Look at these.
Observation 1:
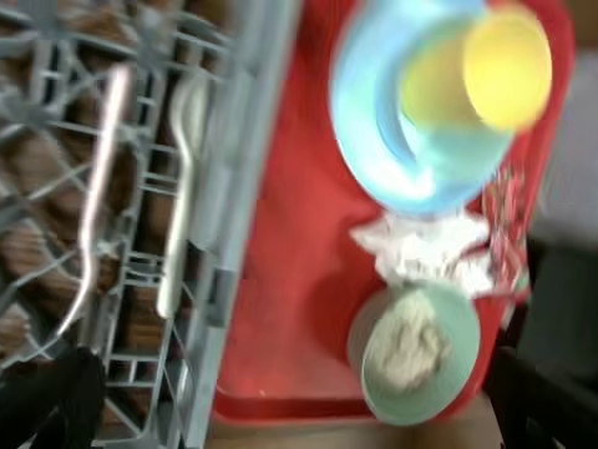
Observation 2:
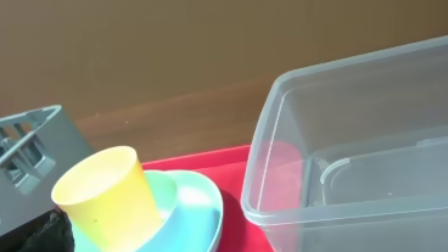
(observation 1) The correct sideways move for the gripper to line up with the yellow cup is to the right.
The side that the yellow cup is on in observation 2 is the left.
